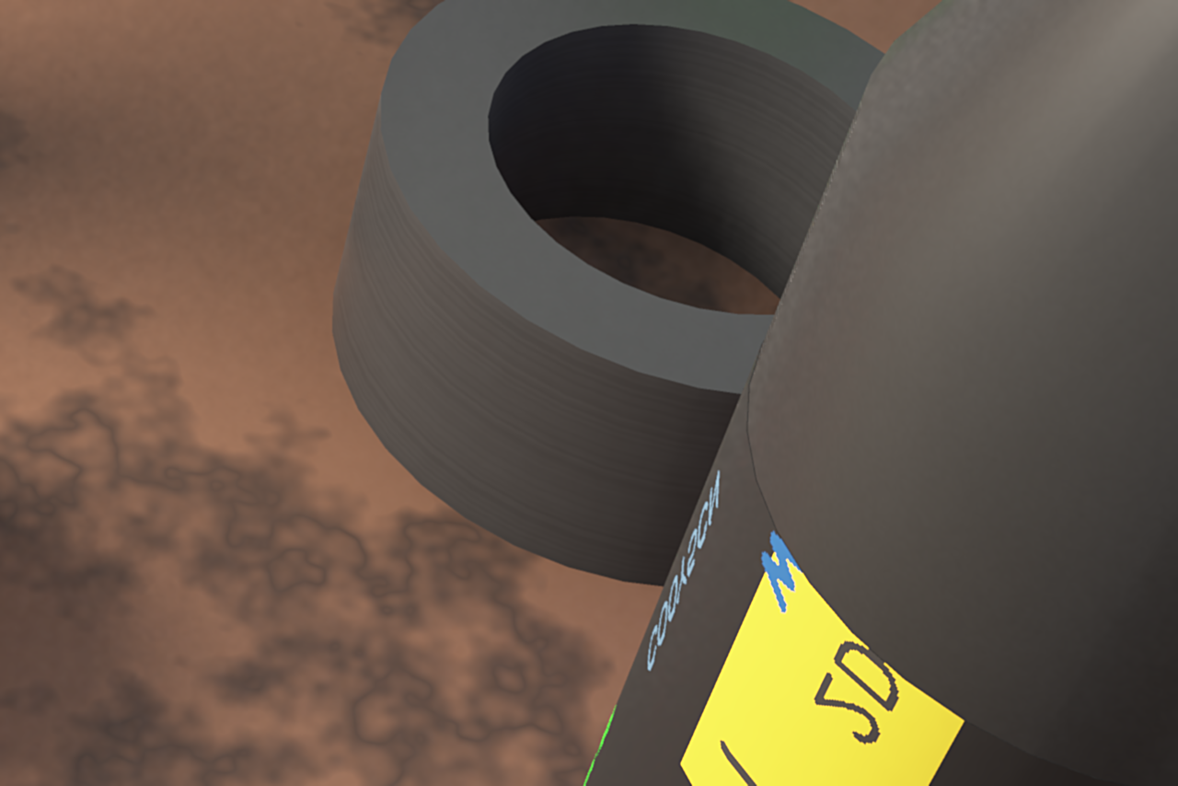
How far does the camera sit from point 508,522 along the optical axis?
1.457 feet

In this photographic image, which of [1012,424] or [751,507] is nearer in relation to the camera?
[1012,424]

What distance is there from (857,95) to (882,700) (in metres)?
0.25

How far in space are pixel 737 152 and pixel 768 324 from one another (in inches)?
3.05

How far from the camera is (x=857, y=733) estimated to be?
0.817ft

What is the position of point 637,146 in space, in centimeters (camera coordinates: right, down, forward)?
(0.9, -4.7, 50.1)

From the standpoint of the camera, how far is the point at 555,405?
1.390ft

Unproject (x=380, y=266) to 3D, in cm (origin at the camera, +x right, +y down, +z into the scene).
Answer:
(-3.5, -2.1, 44.3)

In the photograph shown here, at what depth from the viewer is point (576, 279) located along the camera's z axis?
0.43 meters

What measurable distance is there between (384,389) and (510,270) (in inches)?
1.60

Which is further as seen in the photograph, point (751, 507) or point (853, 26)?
point (853, 26)

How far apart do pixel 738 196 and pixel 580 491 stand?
3.69 inches

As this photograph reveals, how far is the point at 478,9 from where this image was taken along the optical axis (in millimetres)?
470

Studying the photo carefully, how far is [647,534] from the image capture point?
0.44 metres

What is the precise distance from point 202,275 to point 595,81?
8.1 centimetres

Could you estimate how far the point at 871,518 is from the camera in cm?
23.7

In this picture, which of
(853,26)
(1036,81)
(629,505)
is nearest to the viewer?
(1036,81)

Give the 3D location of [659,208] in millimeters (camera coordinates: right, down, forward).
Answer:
(14, -36, 512)

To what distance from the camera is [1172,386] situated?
0.696 feet

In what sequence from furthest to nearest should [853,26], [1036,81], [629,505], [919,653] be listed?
[853,26] > [629,505] > [919,653] > [1036,81]

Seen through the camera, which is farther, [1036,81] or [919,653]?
[919,653]

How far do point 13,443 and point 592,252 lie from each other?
0.12m

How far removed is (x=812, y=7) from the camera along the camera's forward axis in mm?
582
